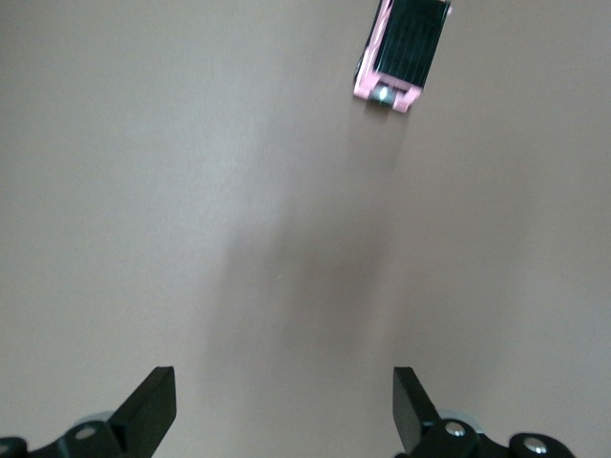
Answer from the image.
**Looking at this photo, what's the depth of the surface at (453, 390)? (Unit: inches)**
The camera is 14.0 in from the surface at (453, 390).

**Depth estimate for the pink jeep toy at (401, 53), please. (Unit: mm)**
The depth is 245 mm.

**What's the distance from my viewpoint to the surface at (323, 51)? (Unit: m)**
The camera is 0.314 m from the surface at (323, 51).

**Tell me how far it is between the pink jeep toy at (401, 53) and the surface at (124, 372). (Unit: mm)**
roughly 335 mm

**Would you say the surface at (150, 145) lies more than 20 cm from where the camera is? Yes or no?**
Yes.

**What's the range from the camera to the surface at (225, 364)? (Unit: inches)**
12.9 in.

